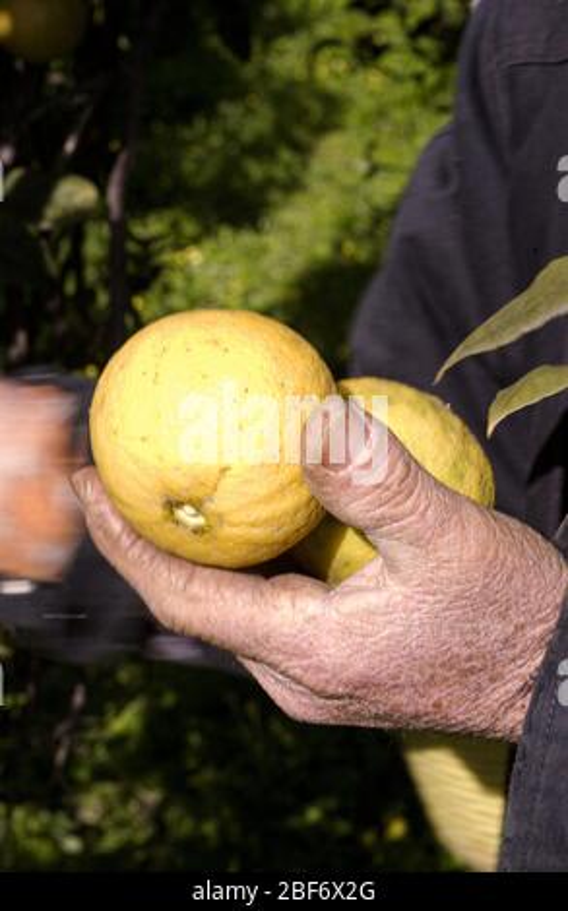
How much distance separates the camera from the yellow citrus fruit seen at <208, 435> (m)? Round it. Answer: 0.79 m, roughly.
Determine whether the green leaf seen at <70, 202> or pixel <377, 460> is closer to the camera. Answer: It's pixel <377, 460>.
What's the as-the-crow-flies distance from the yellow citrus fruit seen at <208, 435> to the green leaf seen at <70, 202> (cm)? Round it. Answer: It's about 48 cm.
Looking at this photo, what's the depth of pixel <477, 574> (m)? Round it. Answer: The camera is 0.81 m from pixel <477, 574>.
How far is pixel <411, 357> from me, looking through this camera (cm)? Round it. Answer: The camera is 114 cm from pixel <411, 357>.
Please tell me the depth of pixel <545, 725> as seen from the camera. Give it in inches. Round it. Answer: Estimated at 31 in.
